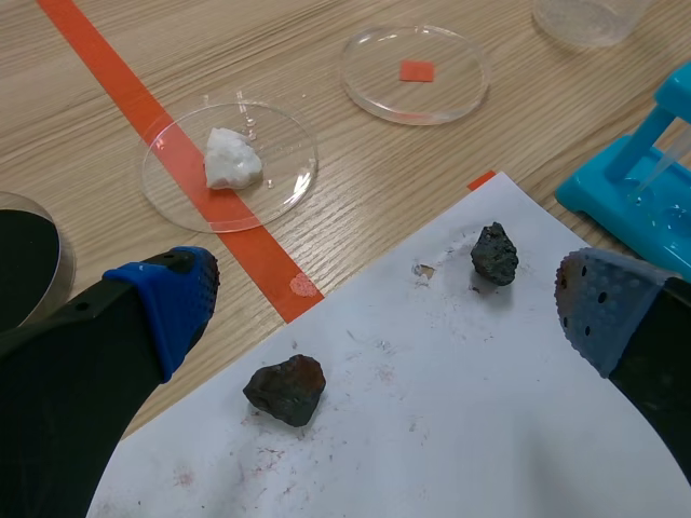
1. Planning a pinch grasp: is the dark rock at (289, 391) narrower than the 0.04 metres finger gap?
yes
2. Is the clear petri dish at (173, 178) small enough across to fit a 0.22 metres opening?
yes
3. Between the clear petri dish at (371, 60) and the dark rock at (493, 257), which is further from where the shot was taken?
The more distant is the clear petri dish.
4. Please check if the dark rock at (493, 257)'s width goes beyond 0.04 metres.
no
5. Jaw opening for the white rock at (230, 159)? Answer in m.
0.025 metres
